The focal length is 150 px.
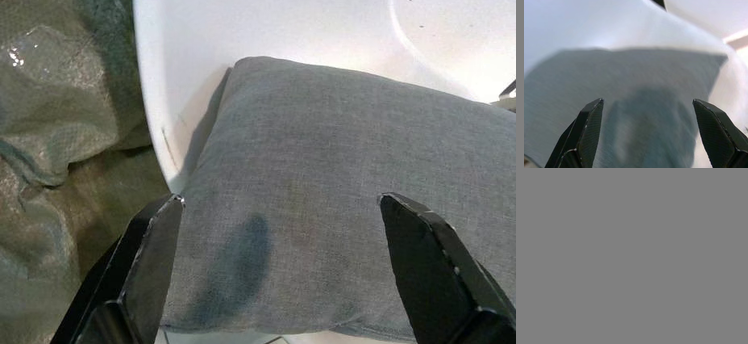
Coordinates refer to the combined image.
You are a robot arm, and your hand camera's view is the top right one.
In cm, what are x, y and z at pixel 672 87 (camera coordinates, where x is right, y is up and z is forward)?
(4.9, -0.5, 20.7)

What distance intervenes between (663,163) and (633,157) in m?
0.031

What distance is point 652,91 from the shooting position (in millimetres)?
204

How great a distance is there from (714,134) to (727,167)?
0.017 meters

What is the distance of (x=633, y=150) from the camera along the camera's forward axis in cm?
16.4

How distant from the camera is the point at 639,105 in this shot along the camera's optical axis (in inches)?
7.55

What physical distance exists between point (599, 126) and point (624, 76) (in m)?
0.130

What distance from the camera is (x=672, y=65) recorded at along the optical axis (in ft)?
0.744

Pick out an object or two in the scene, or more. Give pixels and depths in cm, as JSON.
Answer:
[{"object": "blurred pillow", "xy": [640, 115], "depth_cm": 18.4}]

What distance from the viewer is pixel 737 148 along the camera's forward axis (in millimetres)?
66

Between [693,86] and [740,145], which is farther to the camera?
[693,86]

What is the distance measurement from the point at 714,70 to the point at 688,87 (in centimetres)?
5.5

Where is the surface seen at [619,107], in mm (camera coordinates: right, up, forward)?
(-21, -30, 193)

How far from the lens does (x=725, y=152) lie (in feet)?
0.244

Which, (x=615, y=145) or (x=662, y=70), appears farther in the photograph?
(x=662, y=70)

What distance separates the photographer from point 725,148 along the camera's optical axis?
0.244ft

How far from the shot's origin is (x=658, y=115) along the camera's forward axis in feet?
0.599

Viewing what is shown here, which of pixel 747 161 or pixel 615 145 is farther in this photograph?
pixel 615 145
